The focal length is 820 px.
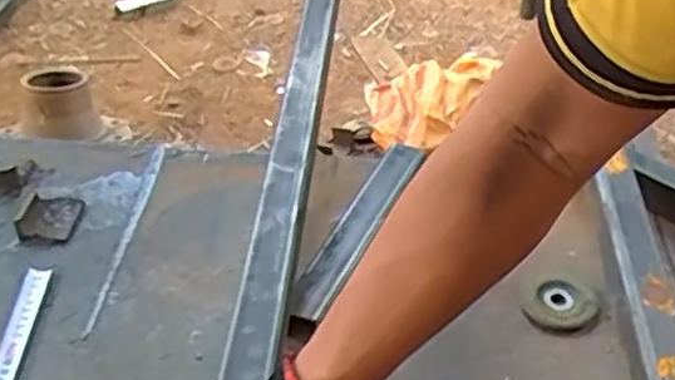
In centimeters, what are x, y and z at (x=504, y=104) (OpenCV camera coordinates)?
(8.6, -4.4, 41.8)

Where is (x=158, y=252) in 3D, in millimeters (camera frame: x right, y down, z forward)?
(-173, 61, 806)

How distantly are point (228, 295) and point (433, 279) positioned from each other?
36.4cm

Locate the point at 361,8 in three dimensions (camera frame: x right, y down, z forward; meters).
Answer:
(0.084, -0.609, 2.779)

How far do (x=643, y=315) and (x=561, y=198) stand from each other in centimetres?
24.5

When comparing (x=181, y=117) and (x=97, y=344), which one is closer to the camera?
(x=97, y=344)

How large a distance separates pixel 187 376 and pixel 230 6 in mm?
2241

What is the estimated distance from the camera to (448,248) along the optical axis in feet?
1.43

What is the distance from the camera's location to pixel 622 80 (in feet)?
1.16

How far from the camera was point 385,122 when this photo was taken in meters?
2.01

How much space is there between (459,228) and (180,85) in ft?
6.64

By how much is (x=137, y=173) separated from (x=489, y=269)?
533mm

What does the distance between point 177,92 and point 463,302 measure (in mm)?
1974

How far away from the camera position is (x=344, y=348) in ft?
1.53

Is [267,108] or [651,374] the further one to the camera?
[267,108]

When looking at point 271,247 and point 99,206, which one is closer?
point 271,247

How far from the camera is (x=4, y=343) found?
28.02 inches

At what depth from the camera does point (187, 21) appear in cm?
268.5

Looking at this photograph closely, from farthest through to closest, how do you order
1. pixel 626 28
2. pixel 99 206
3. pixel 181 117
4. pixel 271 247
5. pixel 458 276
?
pixel 181 117
pixel 99 206
pixel 271 247
pixel 458 276
pixel 626 28

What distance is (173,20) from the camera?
2.66 metres

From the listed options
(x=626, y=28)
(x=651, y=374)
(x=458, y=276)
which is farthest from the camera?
(x=651, y=374)

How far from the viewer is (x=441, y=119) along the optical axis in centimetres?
192.5

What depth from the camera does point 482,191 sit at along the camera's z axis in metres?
0.42
